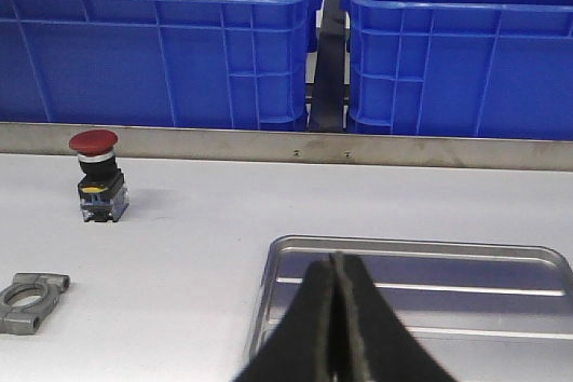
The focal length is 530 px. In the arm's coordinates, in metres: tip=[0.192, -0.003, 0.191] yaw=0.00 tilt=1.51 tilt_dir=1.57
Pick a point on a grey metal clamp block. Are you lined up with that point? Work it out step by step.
Grey metal clamp block: at (3, 317)
Where the gripper would land if it went straight down: below the picture
Offset right in the picture ≈ -0.220 m
Offset up in the picture ≈ 0.185 m
Picture right, in the arm's axes = (cos(yaw), sin(yaw)) = (cos(0.00), sin(0.00)) = (1.000, 0.000)
Picture up, in the arm's axes = (-sin(yaw), cos(yaw)) = (0.000, 1.000)
Move = offset right × picture right + offset up × picture up = -0.220 × (1.000, 0.000) + 0.185 × (0.000, 1.000) = (-0.220, 0.185) m
Target = tip + move = (0.192, -0.003) + (-0.220, 0.185) = (-0.028, 0.182) m
Length of the move = √((-0.220)² + 0.185²) = 0.287 m
Lined up (within 0.02 m)? 0.287 ≥ 0.02, so no
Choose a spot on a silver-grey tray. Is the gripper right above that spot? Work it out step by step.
Silver-grey tray: at (503, 314)
Where the gripper would land if it went straight down: below the picture
Offset right in the picture ≈ 0.118 m
Offset up in the picture ≈ 0.208 m
Picture right, in the arm's axes = (cos(yaw), sin(yaw)) = (cos(0.00), sin(0.00)) = (1.000, 0.000)
Picture up, in the arm's axes = (-sin(yaw), cos(yaw)) = (0.000, 1.000)
Move = offset right × picture right + offset up × picture up = 0.118 × (1.000, 0.000) + 0.208 × (0.000, 1.000) = (0.118, 0.208) m
Target = tip + move = (0.192, -0.003) + (0.118, 0.208) = (0.310, 0.205) m
Length of the move = √(0.118² + 0.208²) = 0.239 m
Lined up (within 0.02 m)? 0.239 ≥ 0.02, so no
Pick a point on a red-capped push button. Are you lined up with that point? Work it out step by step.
Red-capped push button: at (90, 144)
Where the gripper would land if it went straight down: below the picture
Offset right in the picture ≈ -0.206 m
Offset up in the picture ≈ 0.322 m
Picture right, in the arm's axes = (cos(yaw), sin(yaw)) = (cos(0.00), sin(0.00)) = (1.000, 0.000)
Picture up, in the arm's axes = (-sin(yaw), cos(yaw)) = (0.000, 1.000)
Move = offset right × picture right + offset up × picture up = -0.206 × (1.000, 0.000) + 0.322 × (0.000, 1.000) = (-0.206, 0.322) m
Target = tip + move = (0.192, -0.003) + (-0.206, 0.322) = (-0.014, 0.319) m
Length of the move = √((-0.206)² + 0.322²) = 0.382 m
Lined up (within 0.02 m)? 0.382 ≥ 0.02, so no
